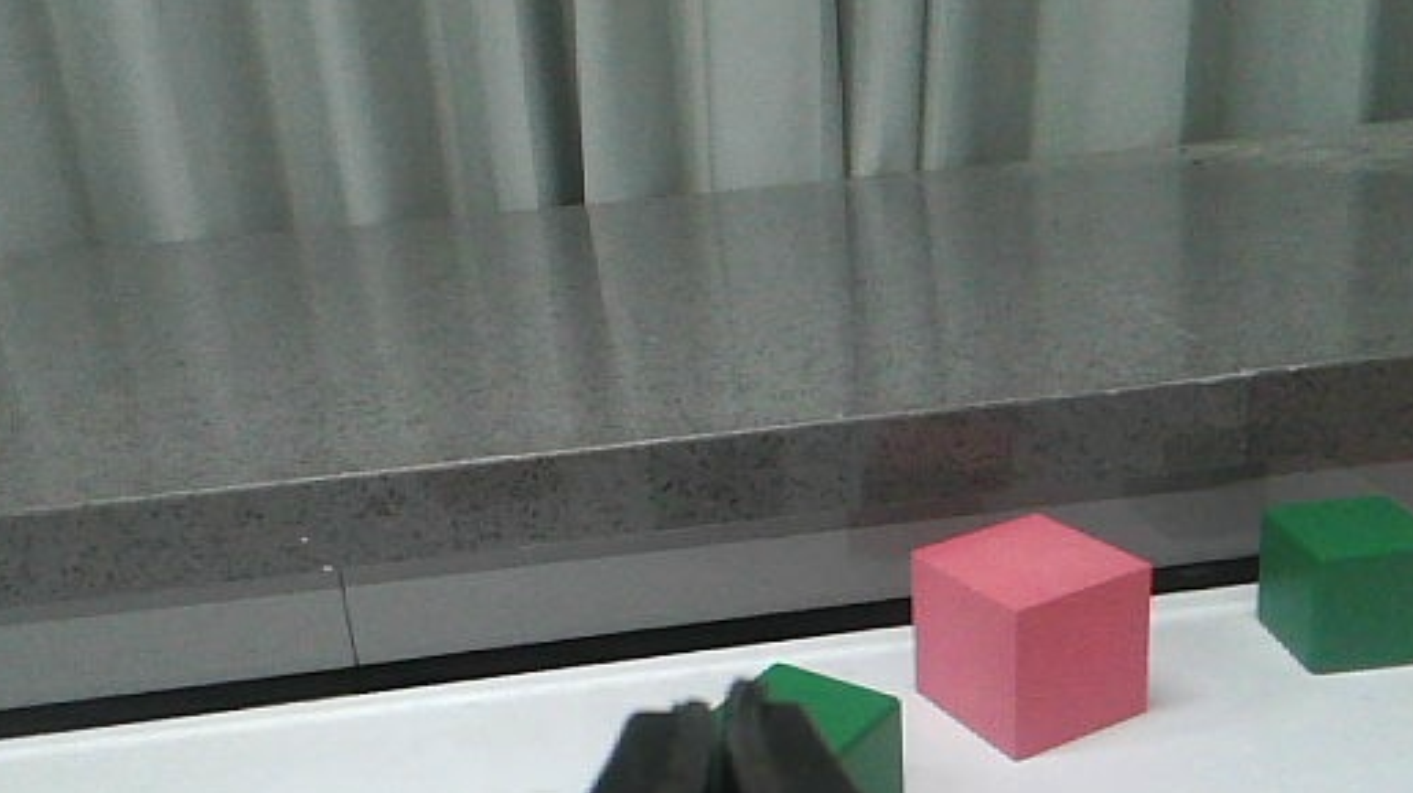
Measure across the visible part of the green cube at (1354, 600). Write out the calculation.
True size ≈ 6.5 cm
Edges: (1354, 500), (1354, 668)
Size in pixels = 668 - 500 = 168 px
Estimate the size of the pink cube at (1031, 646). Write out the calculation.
True size ≈ 9.1 cm
Edges: (1031, 517), (1031, 753)
Size in pixels = 753 - 517 = 236 px
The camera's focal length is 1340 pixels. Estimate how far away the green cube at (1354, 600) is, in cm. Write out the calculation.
Distance from the camera = focal length · true size / size in pixels = 1340 · 6.5 / 168 = 51.8 cm
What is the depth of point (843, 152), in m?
1.159
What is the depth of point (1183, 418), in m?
0.543
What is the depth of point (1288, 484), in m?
0.562
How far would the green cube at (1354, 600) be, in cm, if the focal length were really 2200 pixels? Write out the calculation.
Distance from the camera = focal length · true size / size in pixels = 2200 · 6.5 / 168 = 85.1 cm
